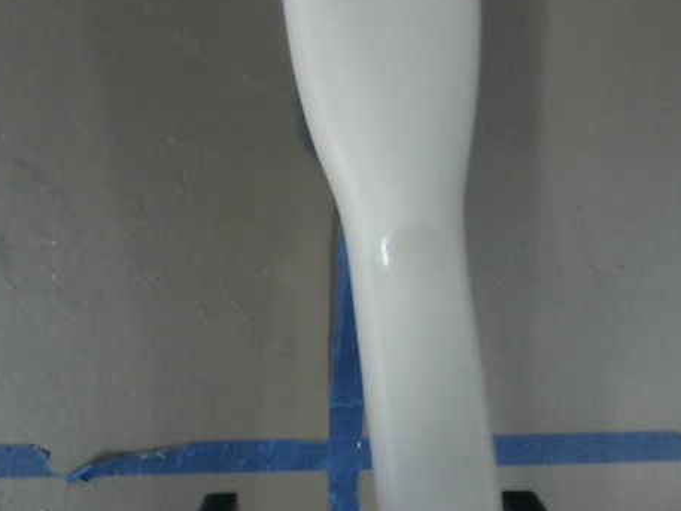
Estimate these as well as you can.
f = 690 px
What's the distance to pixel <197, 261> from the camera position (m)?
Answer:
around 0.186 m
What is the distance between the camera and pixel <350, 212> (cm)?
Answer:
around 13.4 cm
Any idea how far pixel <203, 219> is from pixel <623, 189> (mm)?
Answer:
around 118 mm
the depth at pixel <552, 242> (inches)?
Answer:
around 7.8 in
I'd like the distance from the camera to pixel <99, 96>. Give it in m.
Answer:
around 0.177 m
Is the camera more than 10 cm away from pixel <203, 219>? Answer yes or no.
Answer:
yes
